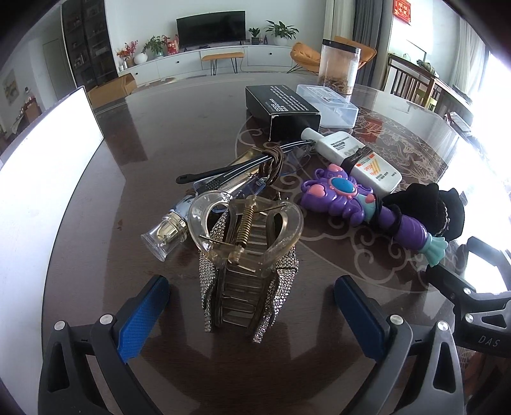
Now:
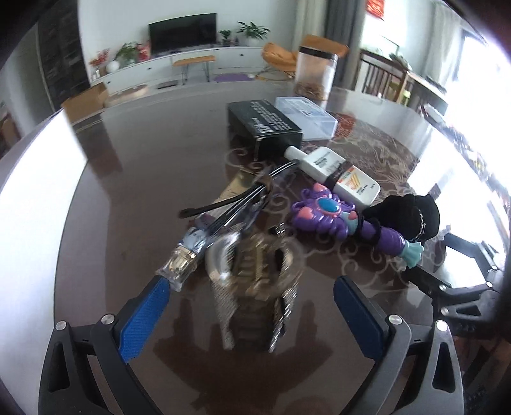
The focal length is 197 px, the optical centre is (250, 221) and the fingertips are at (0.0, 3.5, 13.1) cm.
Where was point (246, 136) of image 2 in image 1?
[262, 117]
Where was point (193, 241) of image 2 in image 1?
[186, 209]
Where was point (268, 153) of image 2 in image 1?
[283, 135]
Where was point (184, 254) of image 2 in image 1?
[174, 222]
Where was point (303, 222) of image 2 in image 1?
[313, 199]
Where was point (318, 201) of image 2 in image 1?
[332, 181]
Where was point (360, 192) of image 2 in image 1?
[380, 178]
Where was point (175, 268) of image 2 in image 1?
[163, 235]
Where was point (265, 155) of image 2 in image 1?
[280, 136]
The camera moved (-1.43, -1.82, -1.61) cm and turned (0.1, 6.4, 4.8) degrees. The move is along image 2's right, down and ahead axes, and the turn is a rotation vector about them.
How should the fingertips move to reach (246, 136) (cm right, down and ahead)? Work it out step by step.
Same point in image 1: (262, 117)
Lens distortion: too large to triangulate
Estimated depth: about 21.4 cm
Right of the camera: about -0.4 cm
Down from the camera: about -9.9 cm
Offset = (right, down, depth) - fingertips = (-0.4, -9.9, 21.4) - (0.0, 3.5, 13.1) = (-0.4, -13.4, 8.3) cm
Is that point where the fingertips would close? no
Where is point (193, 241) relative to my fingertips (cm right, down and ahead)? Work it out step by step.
Same point in image 1: (186, 209)
Lens distortion: small
With the camera's turn undone = (186, 209) rotated by (-0.1, -6.4, -4.8) degrees = (160, 215)
Shift in x = 160 - 193 = -33 px
Pixels from centre = 160 - 250 = -90 px
Depth = (focal length * move right - pixels from centre * move ahead) / shift = (197 * (-1.43) - (-90) * (-1.61)) / (-33) = (-281.71 - 144.9) / (-33) = -426.61 / (-33) = 12.9 cm
Right of the camera: about -3.9 cm
Down from the camera: about 1.3 cm
Offset = (right, down, depth) - fingertips = (-3.9, 1.3, 12.9) - (0.0, 3.5, 13.1) = (-3.9, -2.2, -0.2) cm
Is that point where the fingertips would close? no
